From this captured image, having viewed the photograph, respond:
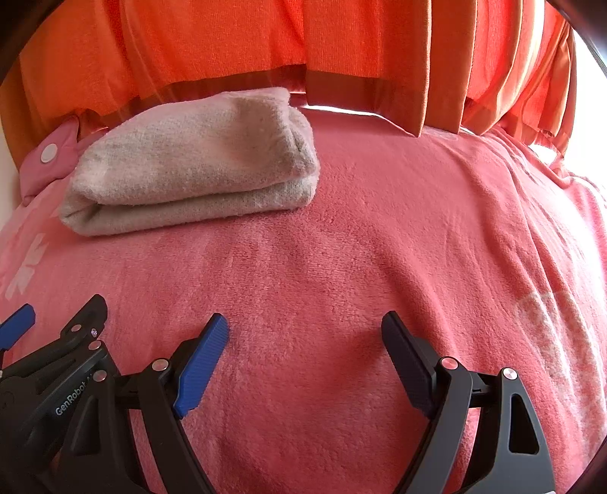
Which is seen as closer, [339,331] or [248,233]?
[339,331]

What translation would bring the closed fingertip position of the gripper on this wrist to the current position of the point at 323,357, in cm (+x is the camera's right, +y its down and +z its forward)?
(0.8, 1.8, -1.6)

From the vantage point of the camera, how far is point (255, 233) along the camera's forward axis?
0.551 ft

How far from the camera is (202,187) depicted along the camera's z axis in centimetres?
14.7

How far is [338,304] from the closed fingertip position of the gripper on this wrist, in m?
0.020

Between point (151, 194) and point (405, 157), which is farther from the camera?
point (405, 157)

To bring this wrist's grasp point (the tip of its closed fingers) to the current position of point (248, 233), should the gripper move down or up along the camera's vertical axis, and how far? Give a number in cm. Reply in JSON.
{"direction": "up", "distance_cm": 5.0}

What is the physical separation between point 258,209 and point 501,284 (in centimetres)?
20.3

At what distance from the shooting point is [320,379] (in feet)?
0.347

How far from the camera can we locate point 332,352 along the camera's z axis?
115 mm

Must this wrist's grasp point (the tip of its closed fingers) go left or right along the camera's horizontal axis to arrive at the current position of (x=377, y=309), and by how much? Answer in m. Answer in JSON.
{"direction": "right", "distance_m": 0.041}

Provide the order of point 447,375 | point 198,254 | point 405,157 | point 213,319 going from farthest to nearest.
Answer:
point 405,157 → point 198,254 → point 213,319 → point 447,375

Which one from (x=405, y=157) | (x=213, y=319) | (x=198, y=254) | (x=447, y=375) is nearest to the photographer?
(x=447, y=375)

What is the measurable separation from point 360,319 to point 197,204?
14.0 centimetres

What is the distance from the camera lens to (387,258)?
15.2 centimetres

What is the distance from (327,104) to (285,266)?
1.258 ft

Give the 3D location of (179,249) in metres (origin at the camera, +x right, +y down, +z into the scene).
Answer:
(-0.096, -0.002, 0.159)

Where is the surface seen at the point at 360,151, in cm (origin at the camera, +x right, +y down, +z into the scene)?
(6.4, -12.0, 25.3)

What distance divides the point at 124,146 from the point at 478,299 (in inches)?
11.47

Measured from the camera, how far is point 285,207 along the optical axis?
0.173 m

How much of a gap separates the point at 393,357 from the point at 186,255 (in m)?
0.149

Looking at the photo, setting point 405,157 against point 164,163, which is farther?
point 405,157

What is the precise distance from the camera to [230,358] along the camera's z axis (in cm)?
11.1

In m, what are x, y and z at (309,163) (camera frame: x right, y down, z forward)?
(0.002, -0.057, 0.142)

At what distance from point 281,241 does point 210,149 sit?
0.086 metres

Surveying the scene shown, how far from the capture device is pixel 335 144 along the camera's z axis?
26.3 centimetres

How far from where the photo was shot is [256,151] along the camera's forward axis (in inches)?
5.77
